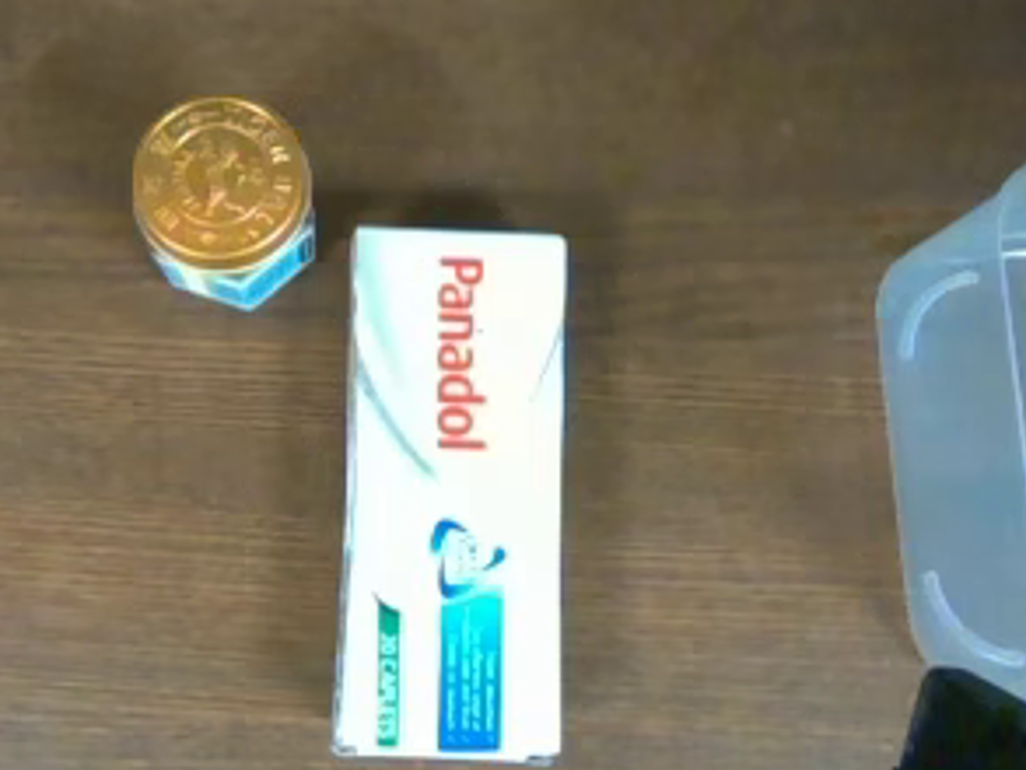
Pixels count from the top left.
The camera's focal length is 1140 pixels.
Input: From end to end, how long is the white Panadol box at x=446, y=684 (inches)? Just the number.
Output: 4.7
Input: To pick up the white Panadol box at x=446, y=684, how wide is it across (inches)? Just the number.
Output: 1.9
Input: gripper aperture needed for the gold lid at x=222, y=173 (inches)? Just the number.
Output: 1.5
